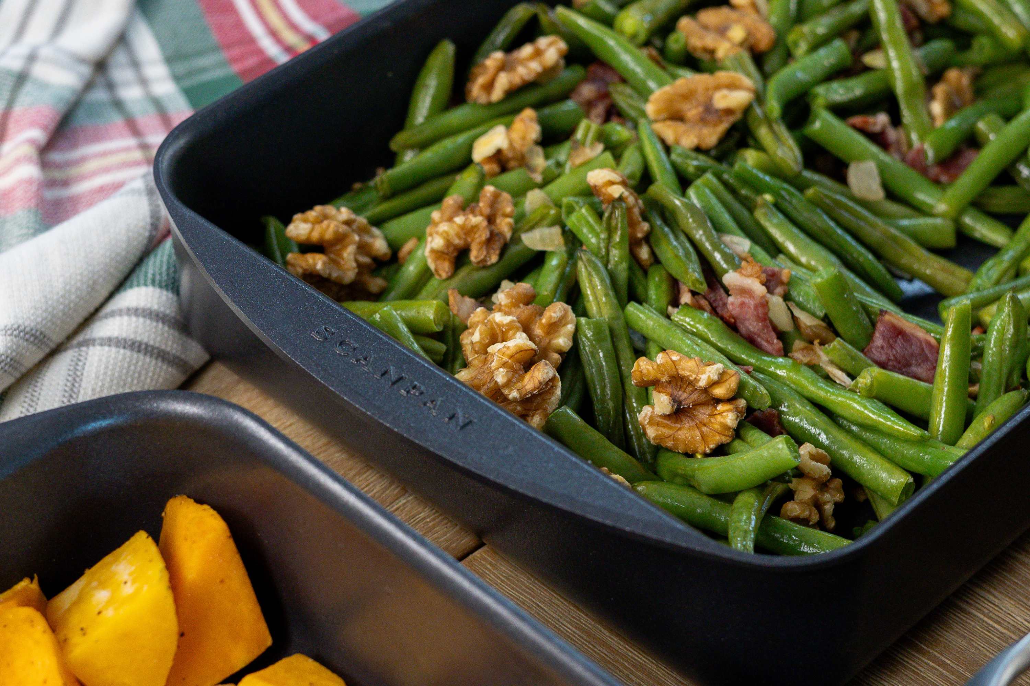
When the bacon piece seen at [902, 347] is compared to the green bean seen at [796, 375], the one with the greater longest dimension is the green bean.
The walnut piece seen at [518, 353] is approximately 0.028 metres in width.
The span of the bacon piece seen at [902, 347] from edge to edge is 0.014 metres.
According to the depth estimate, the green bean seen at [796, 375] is 0.381 metres from the camera.
